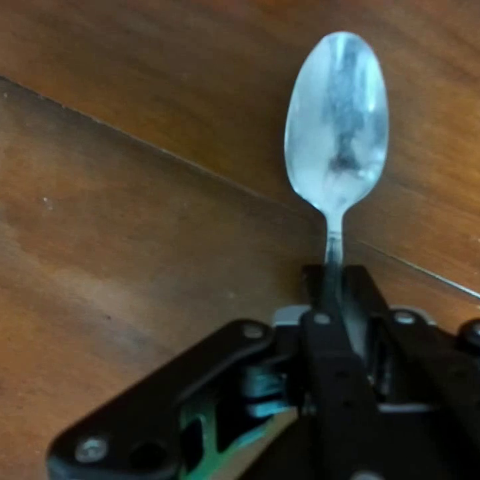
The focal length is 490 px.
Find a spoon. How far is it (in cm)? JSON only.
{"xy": [338, 120], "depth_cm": 15.6}
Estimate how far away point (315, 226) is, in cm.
18.0
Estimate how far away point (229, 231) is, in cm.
17.7
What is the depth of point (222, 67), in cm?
16.7
